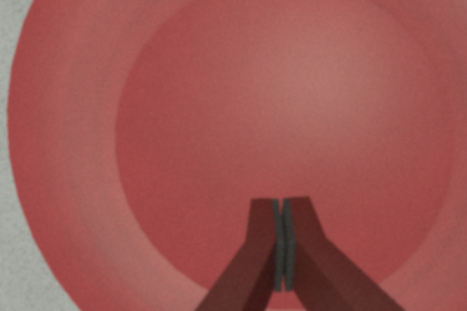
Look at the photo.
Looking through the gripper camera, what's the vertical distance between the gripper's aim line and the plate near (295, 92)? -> Up by 1.3 inches.
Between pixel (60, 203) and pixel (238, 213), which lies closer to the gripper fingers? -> Pixel (238, 213).
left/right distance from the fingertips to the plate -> Right by 0.3 inches.
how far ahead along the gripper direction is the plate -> 1.4 inches.
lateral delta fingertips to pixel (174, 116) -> Left by 1.5 inches.
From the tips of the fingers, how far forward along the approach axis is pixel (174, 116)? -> 1.7 inches.
